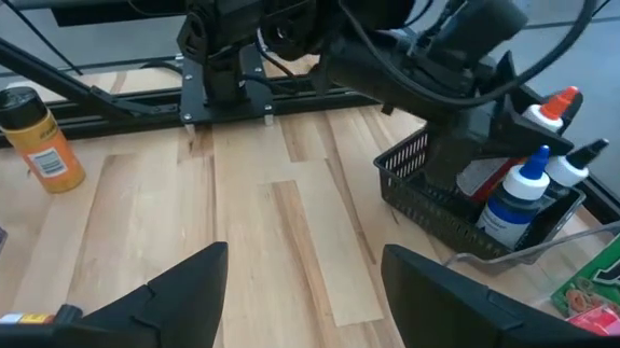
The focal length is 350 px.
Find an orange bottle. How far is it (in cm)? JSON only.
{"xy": [16, 107], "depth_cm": 33.1}
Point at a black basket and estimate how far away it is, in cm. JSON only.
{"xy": [440, 209], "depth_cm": 30.8}
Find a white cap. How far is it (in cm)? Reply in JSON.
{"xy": [526, 189], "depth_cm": 25.9}
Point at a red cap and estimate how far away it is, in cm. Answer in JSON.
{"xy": [553, 109], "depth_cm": 27.4}
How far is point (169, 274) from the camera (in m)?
0.081
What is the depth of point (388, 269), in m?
0.100
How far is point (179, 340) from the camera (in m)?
0.069
